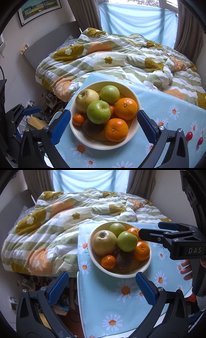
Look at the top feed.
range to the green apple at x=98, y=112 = 15.2 centimetres.
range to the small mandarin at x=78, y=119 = 18.7 centimetres.
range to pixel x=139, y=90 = 25.1 centimetres.
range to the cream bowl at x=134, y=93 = 21.0 centimetres.
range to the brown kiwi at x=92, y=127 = 17.1 centimetres.
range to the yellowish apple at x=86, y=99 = 18.9 centimetres.
